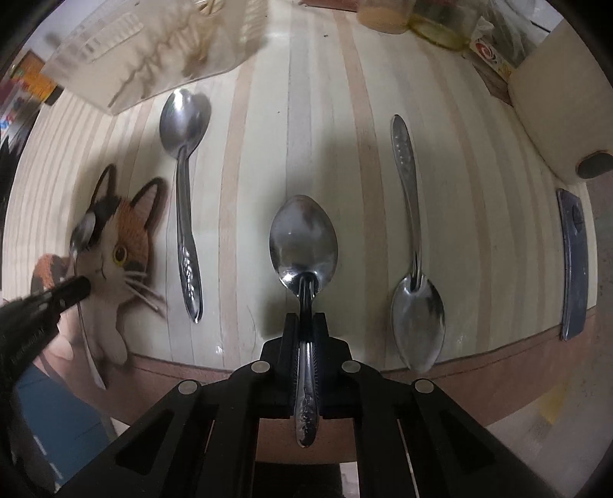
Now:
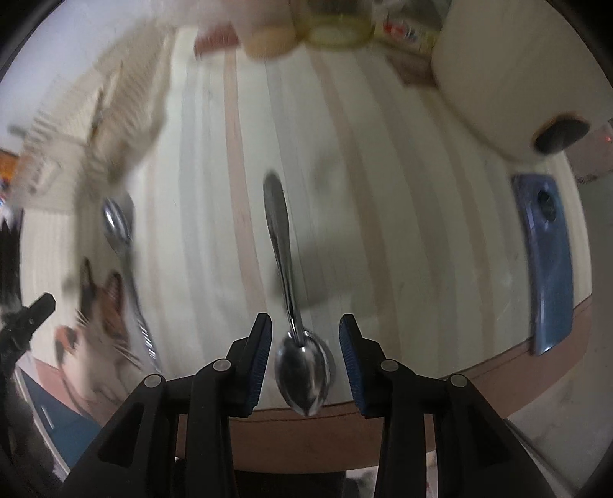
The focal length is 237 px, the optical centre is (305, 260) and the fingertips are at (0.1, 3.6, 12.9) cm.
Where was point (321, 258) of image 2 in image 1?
[441, 203]
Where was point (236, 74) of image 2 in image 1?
[351, 30]
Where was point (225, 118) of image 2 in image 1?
[345, 58]
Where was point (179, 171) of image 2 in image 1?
[289, 86]
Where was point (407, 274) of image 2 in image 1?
[498, 236]
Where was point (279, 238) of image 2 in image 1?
[411, 172]
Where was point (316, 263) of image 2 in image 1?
[437, 206]
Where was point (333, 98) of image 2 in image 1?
[441, 79]
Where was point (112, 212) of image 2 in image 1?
[188, 102]
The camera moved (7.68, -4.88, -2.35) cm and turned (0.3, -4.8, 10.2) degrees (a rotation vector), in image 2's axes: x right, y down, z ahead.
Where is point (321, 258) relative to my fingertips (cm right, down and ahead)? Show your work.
Match in image 1: (441, 203)
Lens distortion: too large to triangulate
Depth ≈ 14.2 cm
Right of the camera = (x − centre x) × depth ÷ focal length = (321 − 305) × 14.2 ÷ 237 = 1.0 cm
Down from the camera = (y − centre y) × depth ÷ focal length = (258 − 260) × 14.2 ÷ 237 = -0.1 cm
From the fingertips = (right, down, depth) − fingertips = (1.0, -0.1, 14.2) − (0.1, 3.6, 12.9) = (0.9, -3.7, 1.3) cm
Would closing now pinch that exact spot? no
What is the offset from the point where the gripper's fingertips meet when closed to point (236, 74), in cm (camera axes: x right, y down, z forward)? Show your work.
Match in image 1: (351, 30)
Lens distortion: too large to triangulate
Depth ≈ 15.6 cm
Right of the camera ≈ -6.2 cm
Down from the camera ≈ -16.7 cm
From the fingertips = (right, down, depth) − fingertips = (-6.2, -16.7, 15.6) − (0.1, 3.6, 12.9) = (-6.3, -20.3, 2.7) cm
Would closing now pinch that exact spot? no
